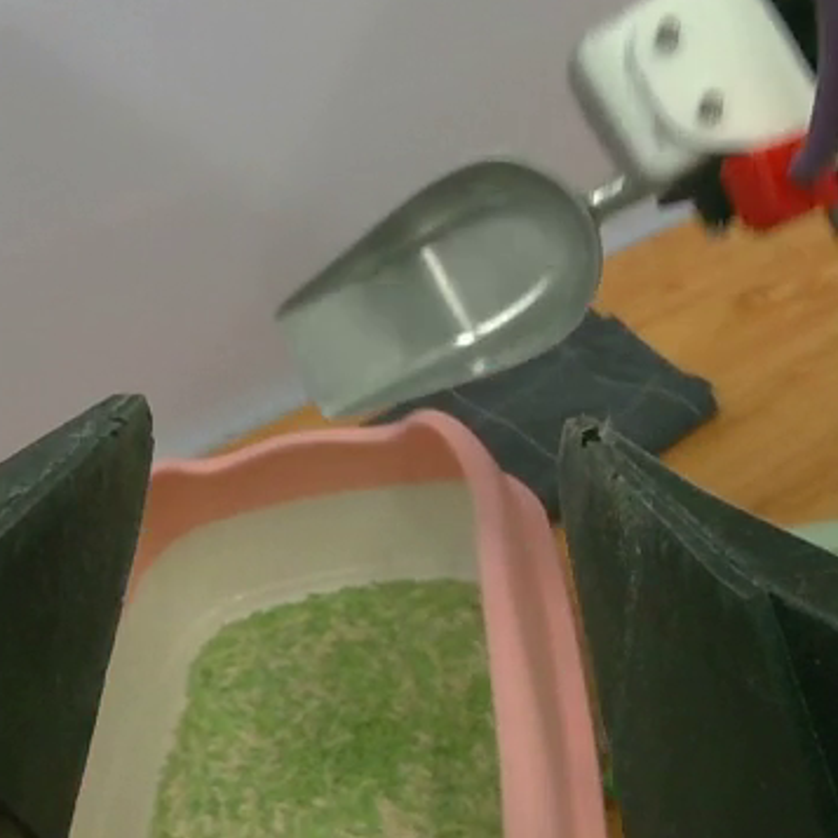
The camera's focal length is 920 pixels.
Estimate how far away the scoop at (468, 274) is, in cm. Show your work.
Actual size ≈ 13.9 cm
Edge pixels: (287, 347), (596, 223)
Apparent size = √((596 − 287)² + (347 − 223)²) = 333 px
Depth = focal length × actual size ÷ apparent size = 920 × 13.9 ÷ 333 = 38.4 cm
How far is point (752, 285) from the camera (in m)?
0.80
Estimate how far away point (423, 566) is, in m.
0.62
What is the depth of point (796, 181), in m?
0.20
